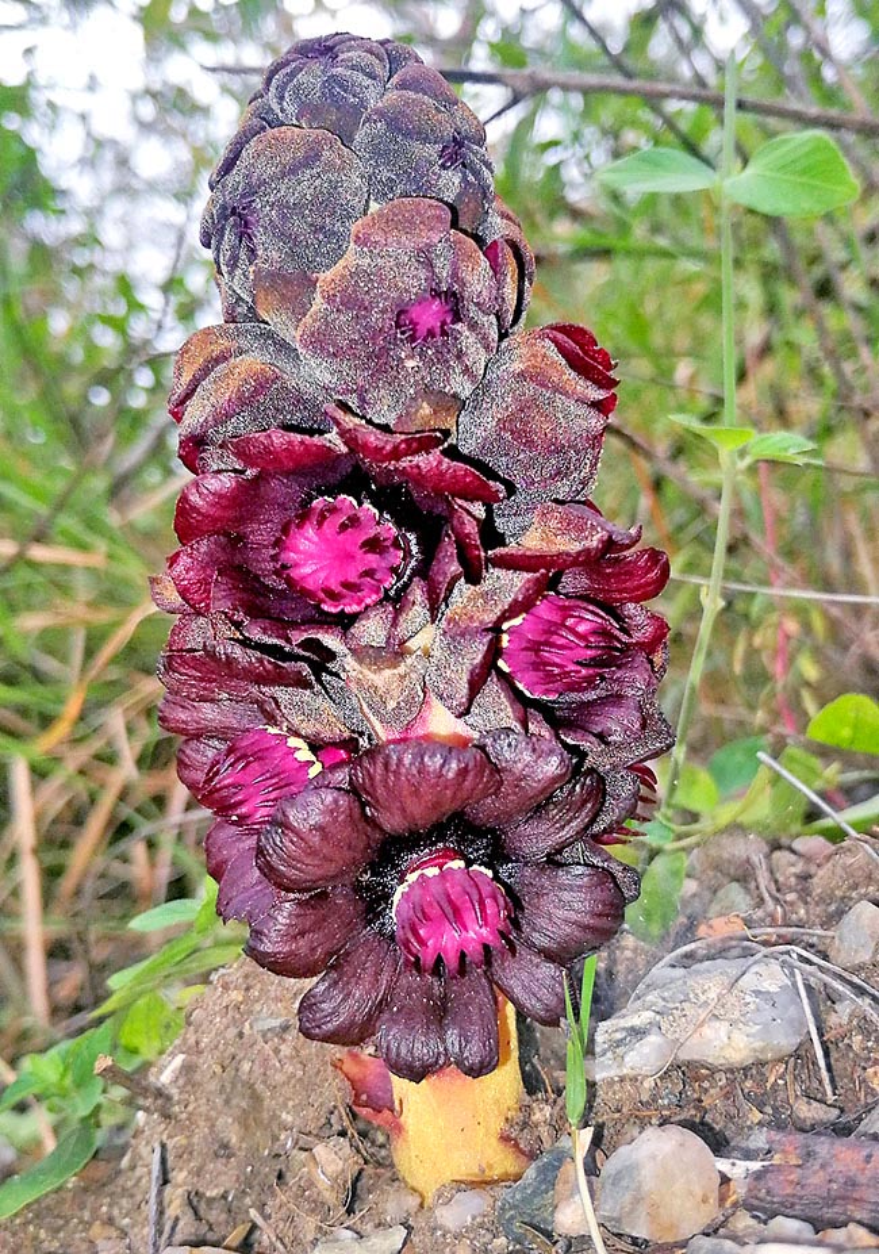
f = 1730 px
Prompt: Can you tell me whether the green stem at [726, 455] or the purple-tipped bud at [405, 318] is closer to the camera?
A. the purple-tipped bud
B. the green stem
Response: A

Prompt: teleop here, will the parasitic plant fit between the pads at 4 inches open?
A. No
B. Yes
Response: B

Prompt: To pick up the fleshy stalk at [445, 1118], how wide is it across?
Response: 0.6 inches

